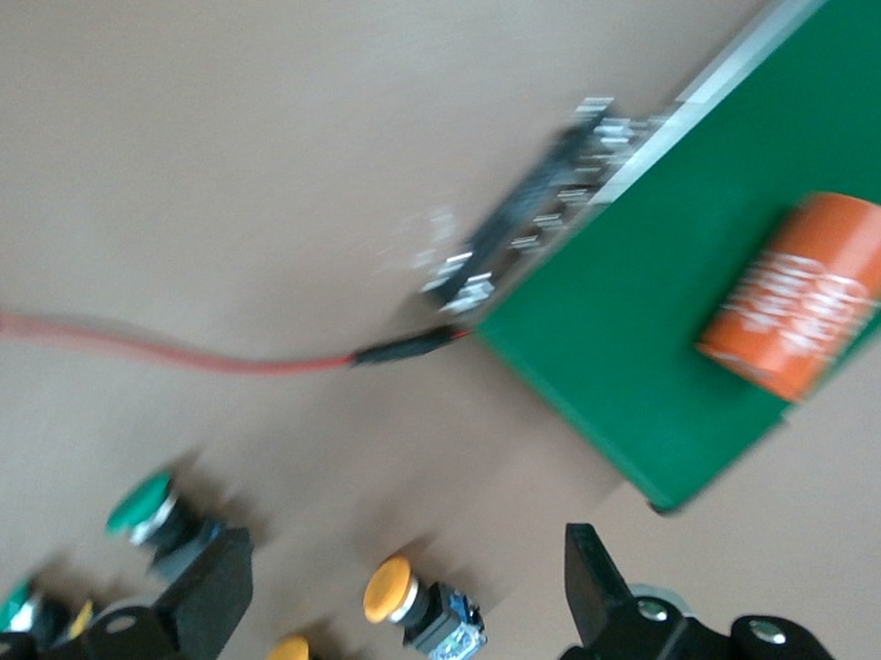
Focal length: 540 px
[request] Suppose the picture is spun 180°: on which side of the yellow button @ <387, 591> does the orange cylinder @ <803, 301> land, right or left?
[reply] Left.
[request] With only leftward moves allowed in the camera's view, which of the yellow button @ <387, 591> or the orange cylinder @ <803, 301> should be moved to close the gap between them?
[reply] The orange cylinder.
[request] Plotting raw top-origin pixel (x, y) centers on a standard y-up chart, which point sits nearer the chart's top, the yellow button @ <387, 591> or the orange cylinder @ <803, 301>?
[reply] The yellow button.
